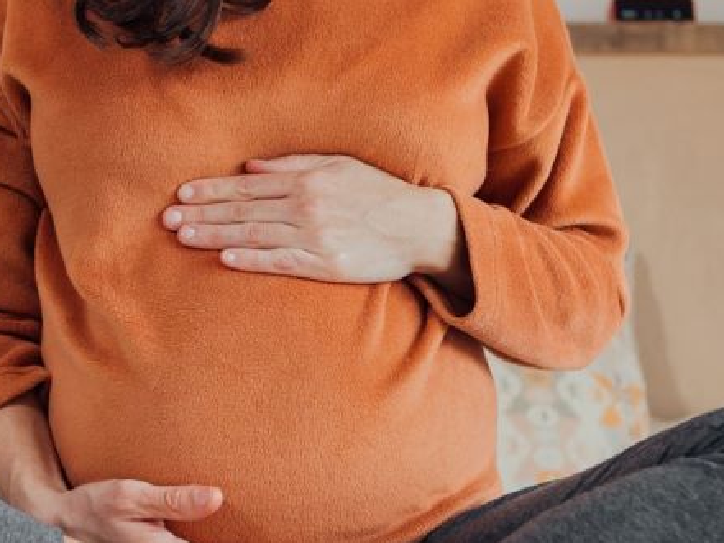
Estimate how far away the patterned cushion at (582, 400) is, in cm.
206.4
